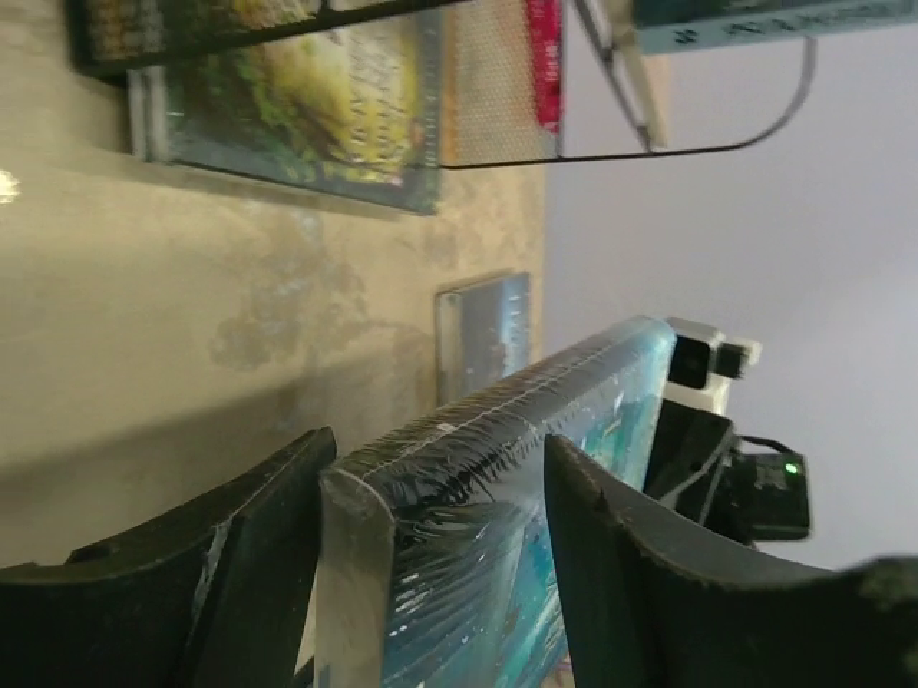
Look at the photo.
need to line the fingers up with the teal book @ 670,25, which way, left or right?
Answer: right
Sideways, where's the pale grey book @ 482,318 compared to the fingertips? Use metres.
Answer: right by 0.023 metres
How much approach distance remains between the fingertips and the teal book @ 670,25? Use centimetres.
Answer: 8.9 centimetres
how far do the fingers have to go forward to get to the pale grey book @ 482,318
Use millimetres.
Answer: 268 millimetres
